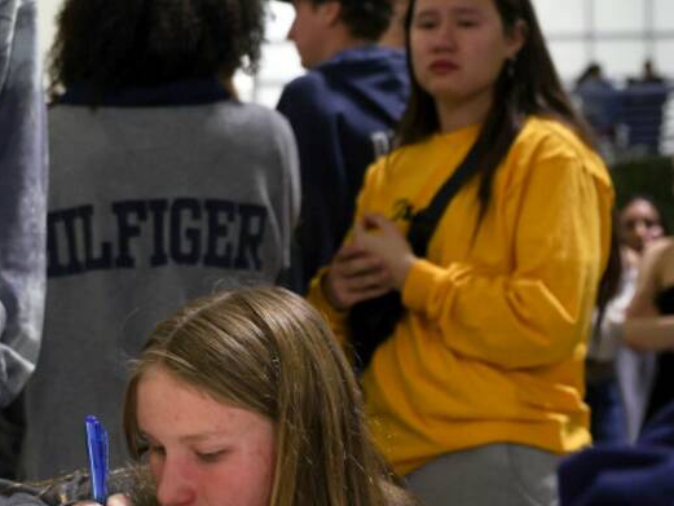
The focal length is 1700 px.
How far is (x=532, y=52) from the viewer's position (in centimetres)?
271

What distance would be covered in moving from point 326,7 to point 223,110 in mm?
805

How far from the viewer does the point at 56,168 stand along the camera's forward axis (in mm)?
2454

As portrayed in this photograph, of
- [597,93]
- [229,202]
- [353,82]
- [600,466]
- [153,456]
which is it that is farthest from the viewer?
[597,93]

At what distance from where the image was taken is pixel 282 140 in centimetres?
249

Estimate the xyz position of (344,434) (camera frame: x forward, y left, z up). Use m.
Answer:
(1.64, -0.01, -0.17)

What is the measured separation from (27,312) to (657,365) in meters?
3.18

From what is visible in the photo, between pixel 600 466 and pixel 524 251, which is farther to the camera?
pixel 524 251

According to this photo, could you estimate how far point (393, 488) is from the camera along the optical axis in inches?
65.8

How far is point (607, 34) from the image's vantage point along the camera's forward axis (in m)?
16.9

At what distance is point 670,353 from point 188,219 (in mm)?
2536

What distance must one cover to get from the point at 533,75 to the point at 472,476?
2.18ft

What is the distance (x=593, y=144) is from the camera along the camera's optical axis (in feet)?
8.67

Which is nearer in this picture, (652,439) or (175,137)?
(652,439)

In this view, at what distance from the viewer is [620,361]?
5.65 metres

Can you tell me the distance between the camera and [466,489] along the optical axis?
2414 mm

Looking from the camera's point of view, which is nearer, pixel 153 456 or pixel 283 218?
pixel 153 456

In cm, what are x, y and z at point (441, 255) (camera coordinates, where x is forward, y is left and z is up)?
(255, -15, 0)

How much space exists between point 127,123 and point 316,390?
945 millimetres

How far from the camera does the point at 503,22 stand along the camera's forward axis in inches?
107

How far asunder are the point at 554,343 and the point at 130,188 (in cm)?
64

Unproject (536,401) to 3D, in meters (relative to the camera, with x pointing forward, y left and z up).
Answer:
(2.47, -0.28, -0.21)

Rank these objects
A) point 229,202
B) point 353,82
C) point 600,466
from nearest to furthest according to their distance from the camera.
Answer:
1. point 600,466
2. point 229,202
3. point 353,82
